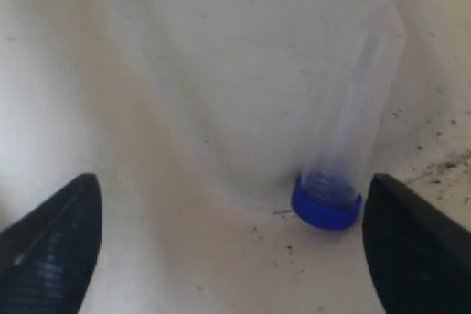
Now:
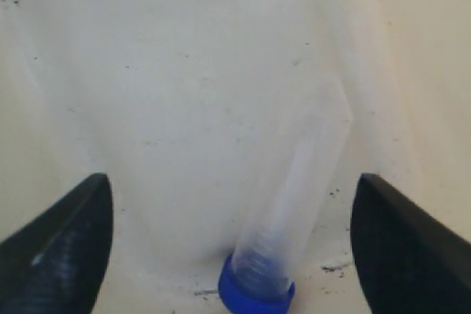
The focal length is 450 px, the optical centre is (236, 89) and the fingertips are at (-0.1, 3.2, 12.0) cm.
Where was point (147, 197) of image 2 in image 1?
[225, 129]
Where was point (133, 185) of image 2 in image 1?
[213, 120]
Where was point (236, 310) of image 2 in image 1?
[309, 219]
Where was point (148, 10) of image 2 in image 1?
out of view
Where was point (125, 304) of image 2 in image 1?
[214, 220]
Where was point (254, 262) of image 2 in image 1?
[320, 180]
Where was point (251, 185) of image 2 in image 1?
[314, 112]
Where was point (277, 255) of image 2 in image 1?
[340, 172]
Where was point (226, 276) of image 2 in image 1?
[297, 192]
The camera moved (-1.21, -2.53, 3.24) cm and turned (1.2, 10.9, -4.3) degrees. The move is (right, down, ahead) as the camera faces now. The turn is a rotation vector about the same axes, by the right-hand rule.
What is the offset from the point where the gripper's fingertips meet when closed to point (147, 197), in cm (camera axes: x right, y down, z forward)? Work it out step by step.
Match in image 1: (225, 129)
Lens distortion: small
Corrected for the turn = (225, 129) rotated by (-1.2, -10.9, 4.3) degrees = (134, 135)
Parallax in y = 135 - 197 = -62 px
Pixels from centre = 135 - 89 = 46 px
Depth = (focal length * move down - pixels from centre * move ahead) / parallax = (450 * (-2.53) - 46 * 3.24) / (-62) = (-1138.5 - 149.04) / (-62) = -1287.54 / (-62) = 20.8 cm
Right of the camera = (x - centre x) * depth / focal length = (147 - 236) * 20.8 / 450 = -4.1 cm
Down from the camera = (y - centre y) * depth / focal length = (197 - 89) * 20.8 / 450 = 5.0 cm
From the fingertips = (right, down, depth) - fingertips = (-4.1, 5.0, 20.8) - (-0.1, 3.2, 12.0) = (-4.0, 1.8, 8.8) cm
If I closed now, would that point be between the fingertips? no
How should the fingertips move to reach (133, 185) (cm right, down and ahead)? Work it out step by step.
Match in image 1: (213, 120)
Lens distortion: small
Corrected for the turn = (213, 120) rotated by (-1.2, -10.9, 4.3) degrees = (122, 125)
Parallax in y = 125 - 185 = -60 px
Pixels from centre = 125 - 89 = 36 px
Depth = (focal length * move down - pixels from centre * move ahead) / parallax = (450 * (-2.53) - 36 * 3.24) / (-60) = (-1138.5 - 116.64) / (-60) = -1255.14 / (-60) = 20.9 cm
Right of the camera = (x - centre x) * depth / focal length = (133 - 236) * 20.9 / 450 = -4.8 cm
Down from the camera = (y - centre y) * depth / focal length = (185 - 89) * 20.9 / 450 = 4.5 cm
From the fingertips = (right, down, depth) - fingertips = (-4.8, 4.5, 20.9) - (-0.1, 3.2, 12.0) = (-4.7, 1.3, 8.9) cm
If I closed now, would that point be between the fingertips? no
